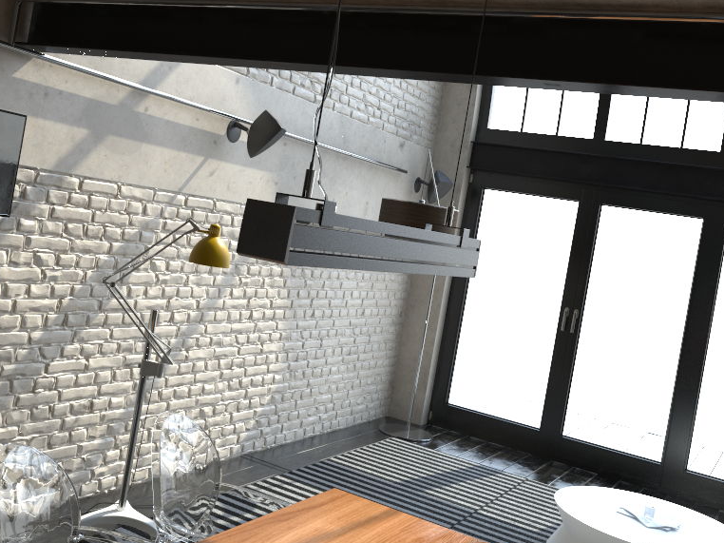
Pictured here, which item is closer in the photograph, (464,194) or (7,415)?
(7,415)

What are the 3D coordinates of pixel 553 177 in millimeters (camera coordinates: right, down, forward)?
(1659, -818, 7296)

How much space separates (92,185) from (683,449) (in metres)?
5.08

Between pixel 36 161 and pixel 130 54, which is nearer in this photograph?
pixel 130 54

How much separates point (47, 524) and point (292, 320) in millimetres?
3790

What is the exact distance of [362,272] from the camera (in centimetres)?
700

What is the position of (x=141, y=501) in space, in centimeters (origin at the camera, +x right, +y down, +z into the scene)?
(-123, 127, 473)

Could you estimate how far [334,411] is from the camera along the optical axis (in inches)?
276

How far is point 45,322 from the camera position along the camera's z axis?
4.14 meters

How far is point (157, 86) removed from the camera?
449 cm

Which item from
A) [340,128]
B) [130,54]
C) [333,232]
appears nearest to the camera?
[333,232]

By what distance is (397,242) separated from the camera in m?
2.08

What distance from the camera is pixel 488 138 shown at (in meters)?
7.67

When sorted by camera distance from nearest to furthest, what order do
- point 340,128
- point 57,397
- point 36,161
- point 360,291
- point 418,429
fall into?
1. point 36,161
2. point 57,397
3. point 340,128
4. point 360,291
5. point 418,429

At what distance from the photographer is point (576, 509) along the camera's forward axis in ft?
16.4

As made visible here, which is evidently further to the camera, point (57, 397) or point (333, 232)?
point (57, 397)

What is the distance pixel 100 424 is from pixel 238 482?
109 cm

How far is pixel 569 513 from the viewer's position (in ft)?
16.0

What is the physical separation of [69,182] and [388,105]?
132 inches

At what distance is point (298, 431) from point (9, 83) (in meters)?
3.69

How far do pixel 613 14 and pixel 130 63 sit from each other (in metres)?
2.73

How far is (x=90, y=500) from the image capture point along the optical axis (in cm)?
460

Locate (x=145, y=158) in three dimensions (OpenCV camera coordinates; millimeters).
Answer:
(-1177, -615, 4524)
